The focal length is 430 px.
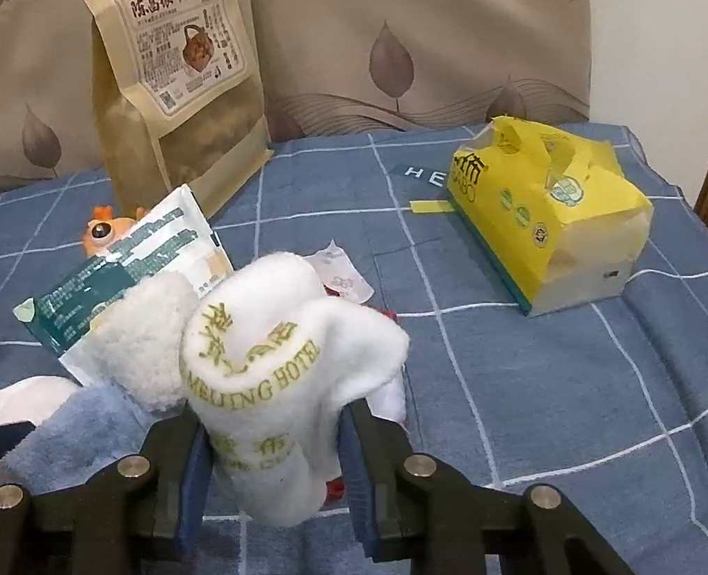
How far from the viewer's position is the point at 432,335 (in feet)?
0.869

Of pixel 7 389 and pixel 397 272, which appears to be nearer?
pixel 7 389

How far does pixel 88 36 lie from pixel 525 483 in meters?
0.553

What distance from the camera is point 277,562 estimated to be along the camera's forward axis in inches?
6.36

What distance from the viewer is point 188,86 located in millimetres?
309

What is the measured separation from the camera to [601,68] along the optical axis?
17.07 inches

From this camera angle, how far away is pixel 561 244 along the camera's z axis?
235 mm

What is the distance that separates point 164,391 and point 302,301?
96mm

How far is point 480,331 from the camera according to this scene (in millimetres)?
267

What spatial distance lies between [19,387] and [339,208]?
0.284m

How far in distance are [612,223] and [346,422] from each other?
0.744 ft

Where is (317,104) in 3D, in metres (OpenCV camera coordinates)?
(-0.036, -0.209, 0.459)

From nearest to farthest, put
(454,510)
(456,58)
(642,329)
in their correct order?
(454,510)
(642,329)
(456,58)

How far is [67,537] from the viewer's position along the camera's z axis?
5.6 cm

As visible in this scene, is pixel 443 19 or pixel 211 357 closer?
pixel 211 357

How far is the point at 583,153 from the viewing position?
23.9 centimetres

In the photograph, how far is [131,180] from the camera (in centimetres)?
31.0

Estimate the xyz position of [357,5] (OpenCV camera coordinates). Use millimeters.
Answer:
(16, -294, 381)

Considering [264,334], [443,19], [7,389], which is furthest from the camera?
[443,19]

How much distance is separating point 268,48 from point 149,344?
1.192ft

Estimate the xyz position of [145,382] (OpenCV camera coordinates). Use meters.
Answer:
(-0.088, 0.042, 0.166)

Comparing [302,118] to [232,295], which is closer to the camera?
[232,295]

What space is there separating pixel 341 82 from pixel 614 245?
34.0 centimetres
